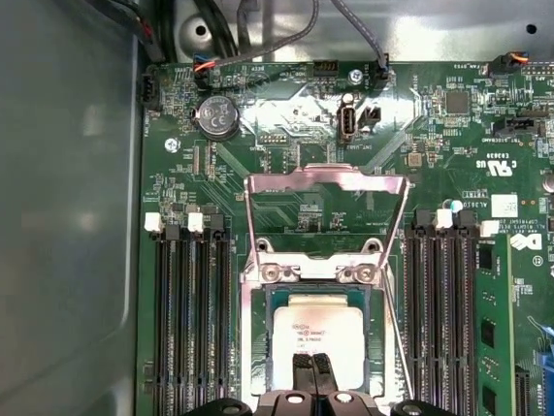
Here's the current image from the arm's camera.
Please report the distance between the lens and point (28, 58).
0.120 metres
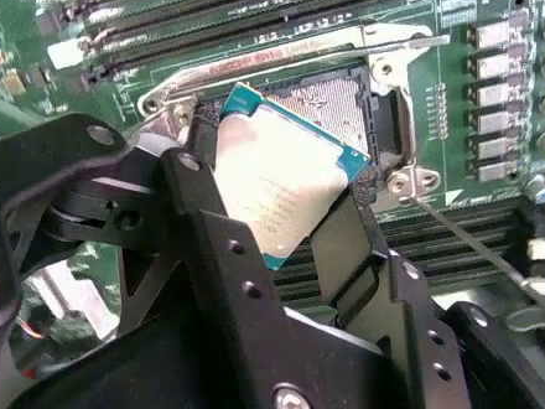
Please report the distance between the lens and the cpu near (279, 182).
0.148 metres
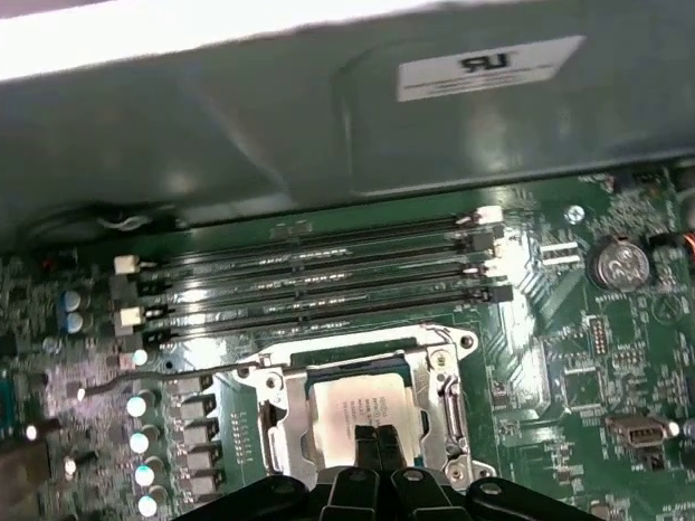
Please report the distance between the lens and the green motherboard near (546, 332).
0.184 metres
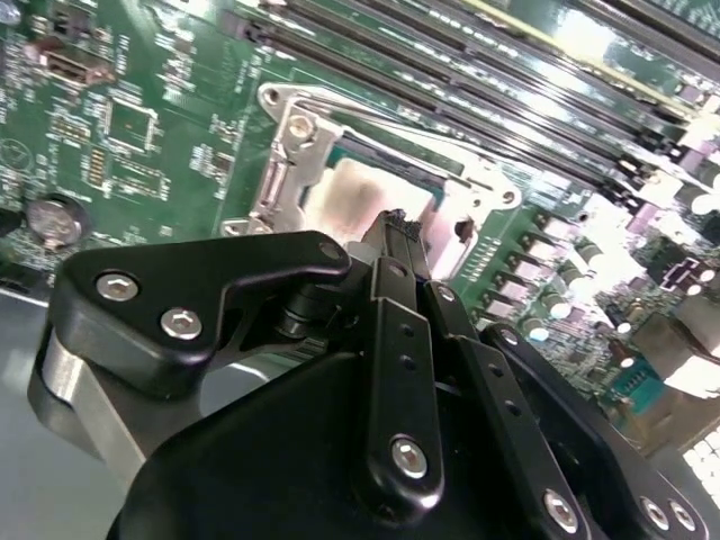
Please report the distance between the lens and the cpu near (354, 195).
0.164 metres
